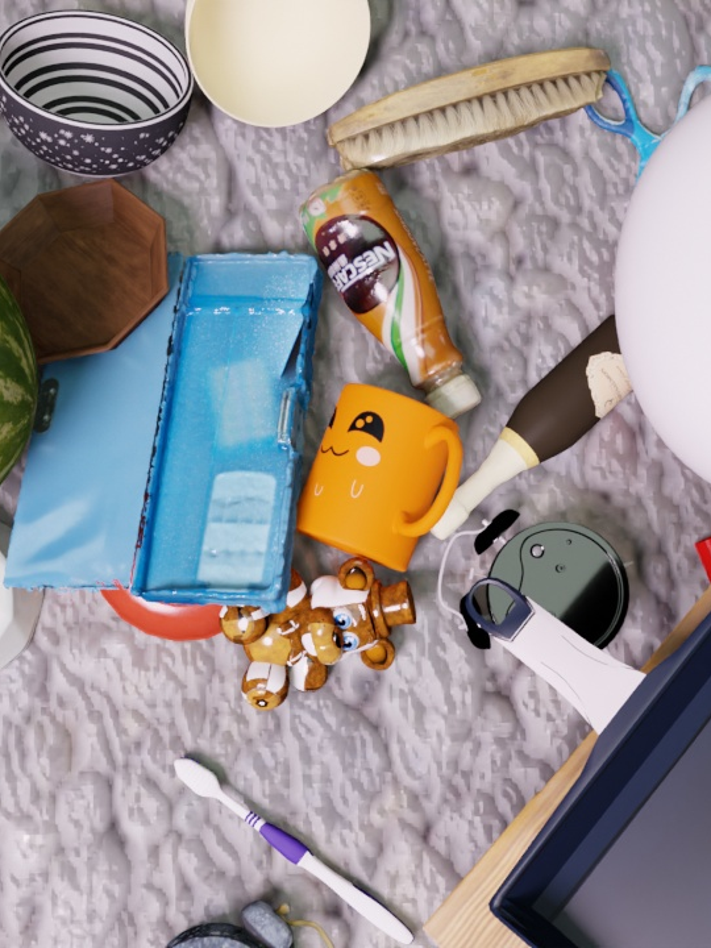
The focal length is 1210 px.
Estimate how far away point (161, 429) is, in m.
0.73
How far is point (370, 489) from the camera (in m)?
0.70
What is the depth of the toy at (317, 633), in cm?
74.8
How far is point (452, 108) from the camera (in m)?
0.77
